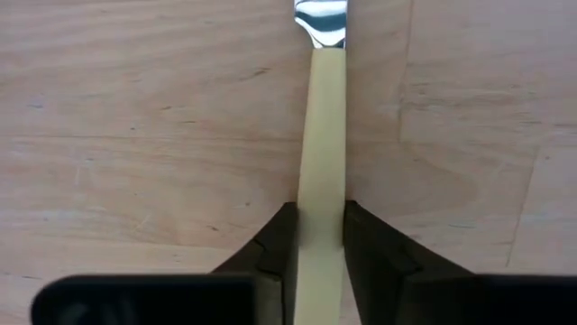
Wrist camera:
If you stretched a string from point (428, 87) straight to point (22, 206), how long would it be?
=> 15.5 centimetres.
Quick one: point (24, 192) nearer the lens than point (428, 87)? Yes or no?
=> No.
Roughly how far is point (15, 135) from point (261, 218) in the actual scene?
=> 9.5 centimetres.
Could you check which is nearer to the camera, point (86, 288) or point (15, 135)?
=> Point (86, 288).
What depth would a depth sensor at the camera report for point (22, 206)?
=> 11.5 centimetres.
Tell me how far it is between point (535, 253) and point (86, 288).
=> 12.0 centimetres.
